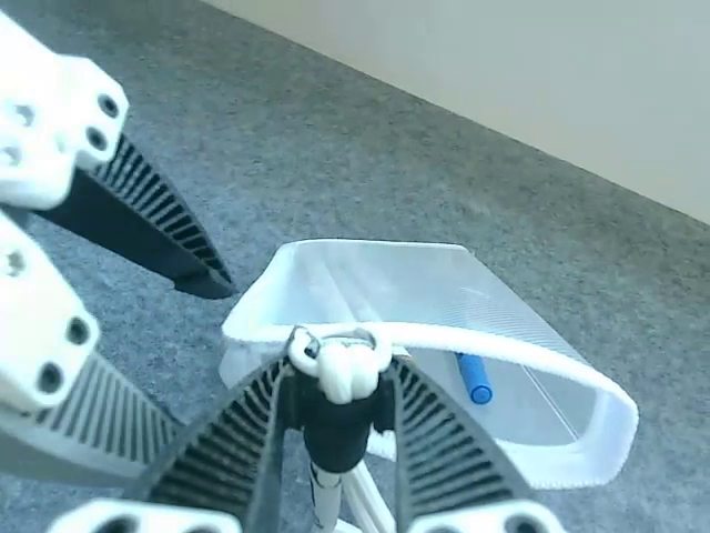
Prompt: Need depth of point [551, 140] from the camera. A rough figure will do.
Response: 47 cm

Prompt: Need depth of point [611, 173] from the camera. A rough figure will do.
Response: 46 cm

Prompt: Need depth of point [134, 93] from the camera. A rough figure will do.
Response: 45 cm

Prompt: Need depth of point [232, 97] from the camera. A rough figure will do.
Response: 47 cm

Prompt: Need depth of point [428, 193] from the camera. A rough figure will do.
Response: 41 cm

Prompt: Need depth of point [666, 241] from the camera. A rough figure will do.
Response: 42 cm

